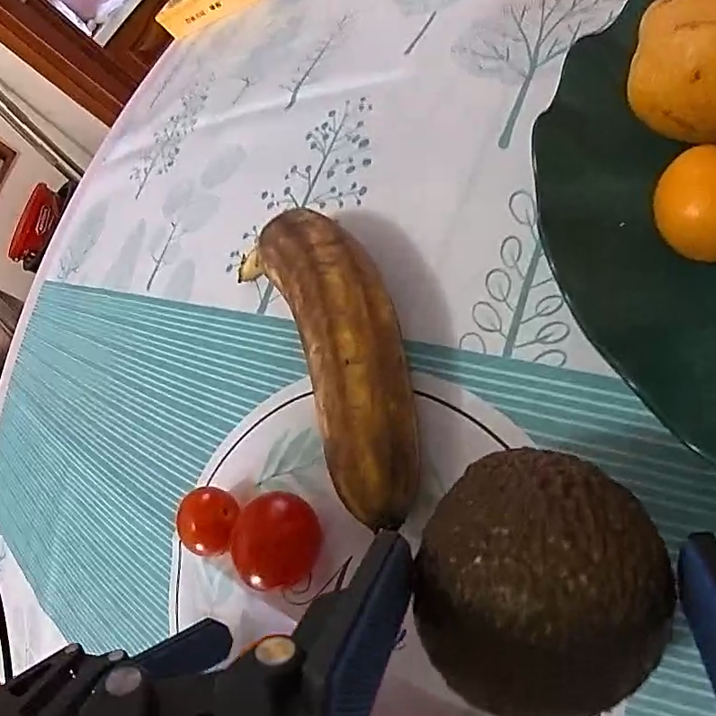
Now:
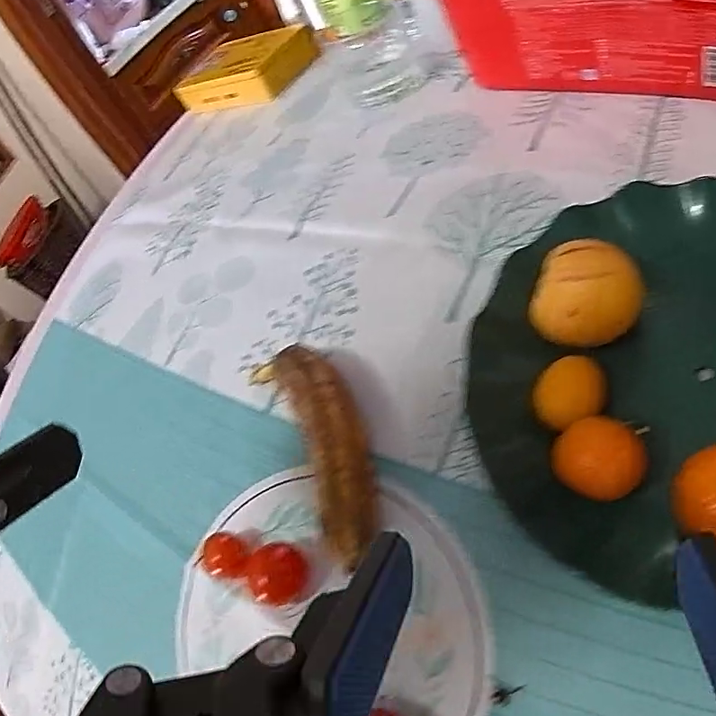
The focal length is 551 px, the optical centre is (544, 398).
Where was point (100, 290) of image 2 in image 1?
[85, 235]
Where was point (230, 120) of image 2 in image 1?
[217, 30]
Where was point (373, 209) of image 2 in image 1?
[386, 52]
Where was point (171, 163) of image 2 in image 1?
[157, 88]
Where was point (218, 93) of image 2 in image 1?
[201, 6]
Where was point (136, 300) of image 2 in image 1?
[119, 231]
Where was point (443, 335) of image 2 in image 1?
[496, 165]
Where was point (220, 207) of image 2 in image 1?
[207, 106]
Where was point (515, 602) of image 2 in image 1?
hidden
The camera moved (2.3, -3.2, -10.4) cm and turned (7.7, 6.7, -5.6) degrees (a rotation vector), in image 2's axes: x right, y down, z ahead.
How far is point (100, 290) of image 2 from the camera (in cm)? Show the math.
In image 1: (85, 235)
Lens distortion: too large to triangulate
Estimated depth ≈ 42.6 cm
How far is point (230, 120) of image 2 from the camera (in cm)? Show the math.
In image 1: (217, 30)
Lens distortion: too large to triangulate
Estimated depth ≈ 50.9 cm
